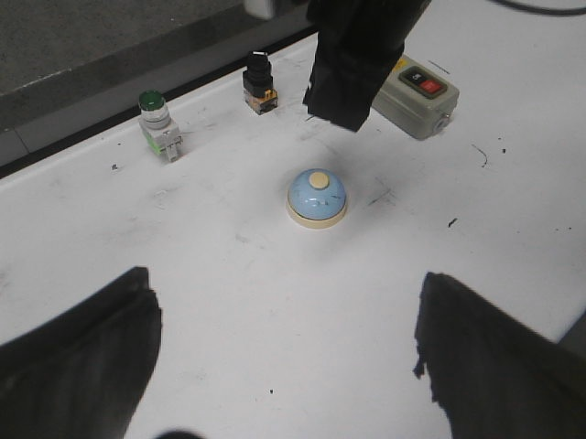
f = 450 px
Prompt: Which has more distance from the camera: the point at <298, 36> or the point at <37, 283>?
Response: point at <298, 36>

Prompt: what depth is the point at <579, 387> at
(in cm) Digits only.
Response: 6.6

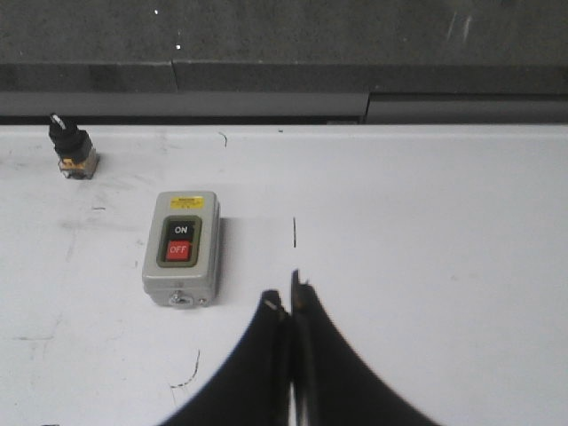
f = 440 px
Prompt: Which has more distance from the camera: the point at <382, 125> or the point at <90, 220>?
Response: point at <382, 125>

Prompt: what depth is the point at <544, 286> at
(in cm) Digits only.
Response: 40.8

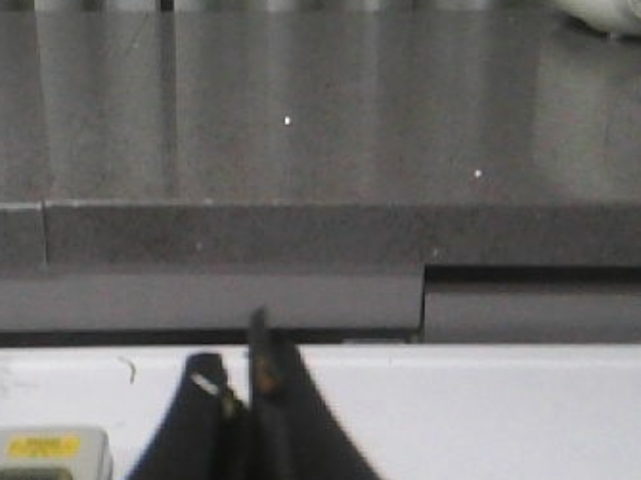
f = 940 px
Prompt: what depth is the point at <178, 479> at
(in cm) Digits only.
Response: 8.4

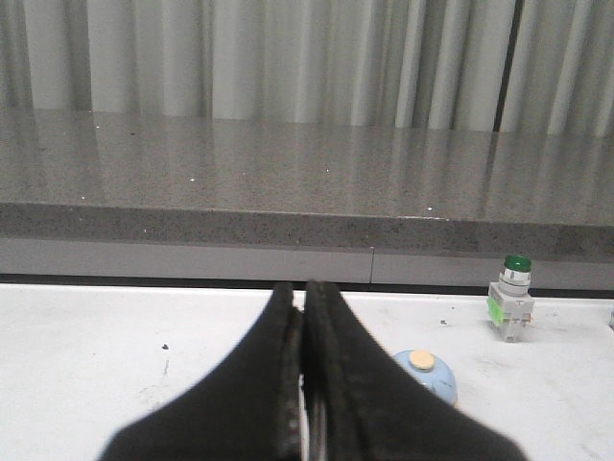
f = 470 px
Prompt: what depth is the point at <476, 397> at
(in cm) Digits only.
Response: 39.2

